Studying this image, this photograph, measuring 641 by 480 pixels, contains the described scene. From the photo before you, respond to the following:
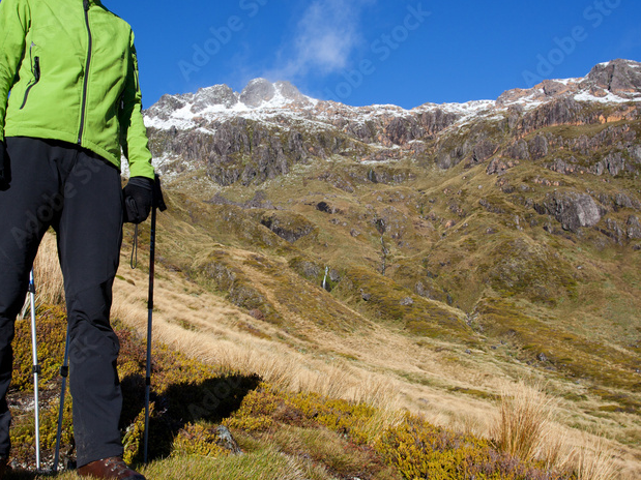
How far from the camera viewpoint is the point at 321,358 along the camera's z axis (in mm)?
31908

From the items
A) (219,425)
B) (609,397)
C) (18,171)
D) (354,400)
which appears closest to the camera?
(18,171)

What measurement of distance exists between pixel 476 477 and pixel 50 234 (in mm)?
15397

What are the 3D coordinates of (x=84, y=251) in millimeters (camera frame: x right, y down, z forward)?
(-1531, 77, 2972)

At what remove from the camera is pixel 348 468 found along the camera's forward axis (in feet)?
15.6

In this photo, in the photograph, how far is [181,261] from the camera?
78.1m

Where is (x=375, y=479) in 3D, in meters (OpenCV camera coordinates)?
(0.52, 2.34, 4.69)

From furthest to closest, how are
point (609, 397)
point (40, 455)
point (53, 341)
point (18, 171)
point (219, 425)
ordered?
point (609, 397), point (53, 341), point (219, 425), point (40, 455), point (18, 171)

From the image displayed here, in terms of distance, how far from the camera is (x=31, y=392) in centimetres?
478

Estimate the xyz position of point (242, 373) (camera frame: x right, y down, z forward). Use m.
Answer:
(-1.23, 2.09, 7.35)

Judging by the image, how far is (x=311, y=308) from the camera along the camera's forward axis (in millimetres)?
68221

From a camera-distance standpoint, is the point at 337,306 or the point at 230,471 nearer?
the point at 230,471

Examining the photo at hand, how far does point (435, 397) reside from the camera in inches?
1239

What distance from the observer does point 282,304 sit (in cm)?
6543

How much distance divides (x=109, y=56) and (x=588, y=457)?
659 centimetres

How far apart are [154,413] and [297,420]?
1980 millimetres

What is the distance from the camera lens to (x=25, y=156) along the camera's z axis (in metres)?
2.77

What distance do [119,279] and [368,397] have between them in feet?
57.1

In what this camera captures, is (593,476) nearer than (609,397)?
Yes

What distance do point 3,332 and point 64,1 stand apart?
225 cm

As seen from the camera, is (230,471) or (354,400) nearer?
(230,471)

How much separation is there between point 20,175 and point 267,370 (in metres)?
5.96

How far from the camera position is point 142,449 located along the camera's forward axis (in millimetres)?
3935
